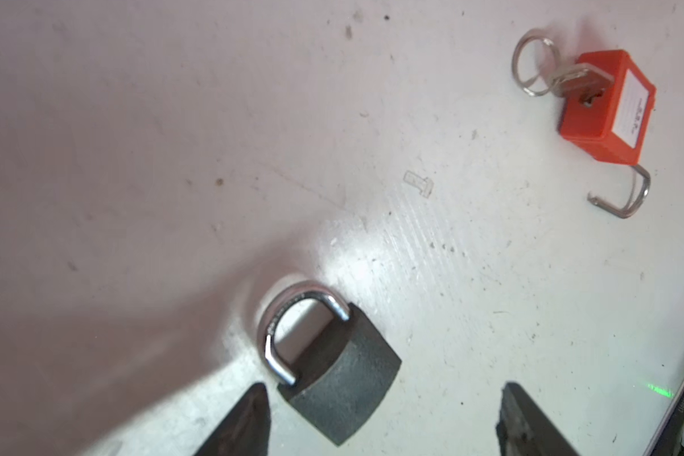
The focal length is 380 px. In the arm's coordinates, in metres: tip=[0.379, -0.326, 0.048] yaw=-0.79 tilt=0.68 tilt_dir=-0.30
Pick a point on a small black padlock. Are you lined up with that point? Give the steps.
Small black padlock: pixel (337, 380)
Going straight down, the gripper lands at: (335, 365)
Gap right in the image ≈ 0.001 m
Gap up in the image ≈ -0.005 m
Image right, in the arm's axes = (cos(yaw), sin(yaw)) = (cos(-0.79), sin(-0.79)) = (0.704, -0.710)
Image up, in the arm's axes = (-sin(yaw), cos(yaw)) = (0.710, 0.704)
Move = gap right · image right + gap up · image up = 0.001 · (0.704, -0.710) + (-0.005) · (0.710, 0.704) = (-0.003, -0.004) m
New position = tip + move = (0.379, -0.326) + (-0.003, -0.004) = (0.376, -0.330) m
Length of the move = √((-0.003)² + (-0.004)²) = 0.005 m
Lined up (within 0.02 m)? 0.005 < 0.02, so yes
